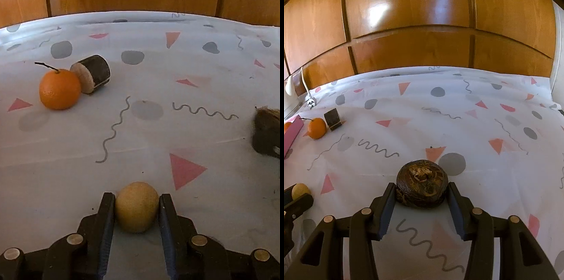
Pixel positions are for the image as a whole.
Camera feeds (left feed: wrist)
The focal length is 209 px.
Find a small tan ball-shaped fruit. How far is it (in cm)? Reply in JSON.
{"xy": [136, 207], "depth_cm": 10.4}
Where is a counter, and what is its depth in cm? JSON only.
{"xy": [222, 146], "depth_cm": 16.2}
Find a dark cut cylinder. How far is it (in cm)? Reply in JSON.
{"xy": [91, 74], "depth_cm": 18.5}
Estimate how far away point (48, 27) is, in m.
0.336
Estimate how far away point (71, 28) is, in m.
0.333
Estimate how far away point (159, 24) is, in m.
0.350
